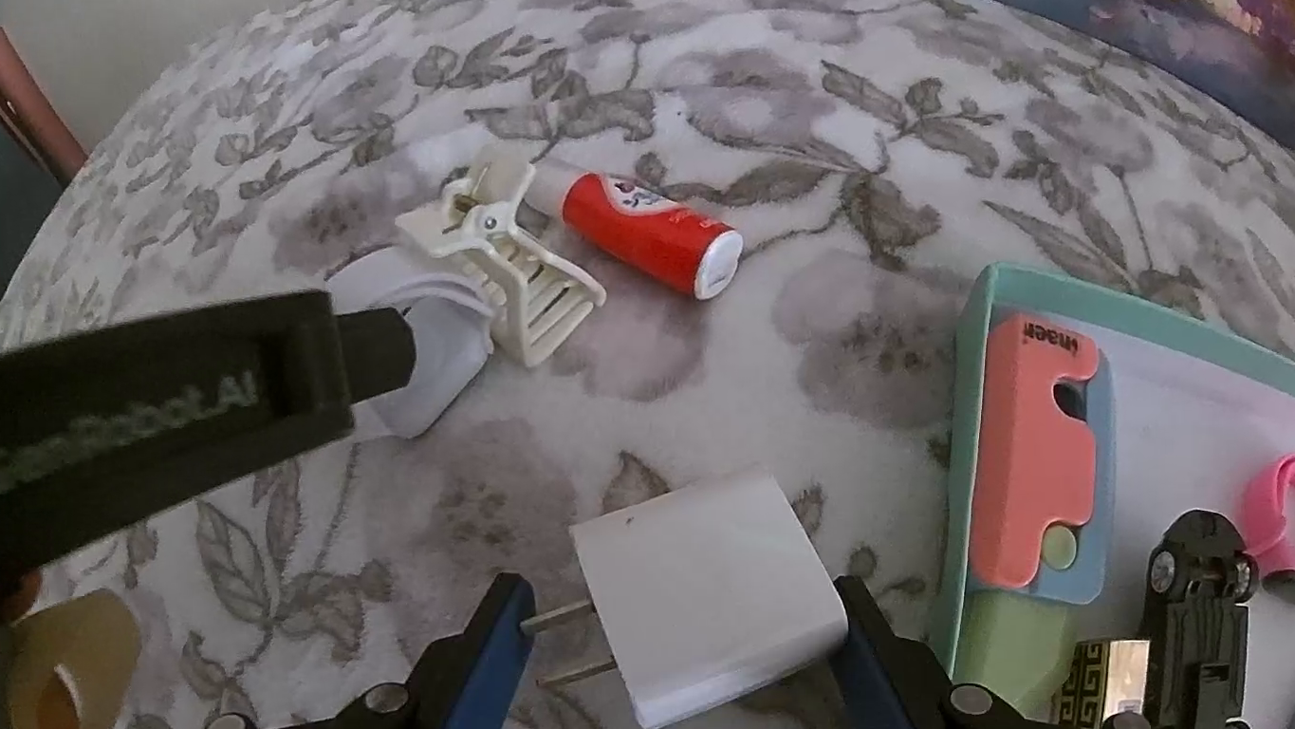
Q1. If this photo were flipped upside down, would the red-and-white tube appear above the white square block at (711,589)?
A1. no

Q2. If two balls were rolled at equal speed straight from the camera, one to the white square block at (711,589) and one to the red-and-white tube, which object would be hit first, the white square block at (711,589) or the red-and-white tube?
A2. the white square block

